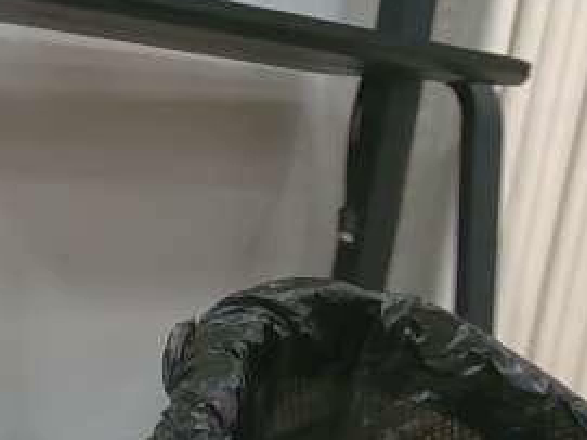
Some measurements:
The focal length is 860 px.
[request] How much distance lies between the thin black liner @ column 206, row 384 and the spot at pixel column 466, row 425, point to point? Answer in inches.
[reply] Somewhere around 4.4 inches.
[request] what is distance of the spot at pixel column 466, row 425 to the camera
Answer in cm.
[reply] 30.0 centimeters from the camera.
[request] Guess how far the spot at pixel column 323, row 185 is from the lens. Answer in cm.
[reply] 104.5 centimeters.
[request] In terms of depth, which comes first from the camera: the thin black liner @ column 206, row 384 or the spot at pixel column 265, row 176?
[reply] The thin black liner @ column 206, row 384, by the look of it.
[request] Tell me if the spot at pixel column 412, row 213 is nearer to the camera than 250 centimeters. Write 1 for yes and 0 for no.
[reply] 1
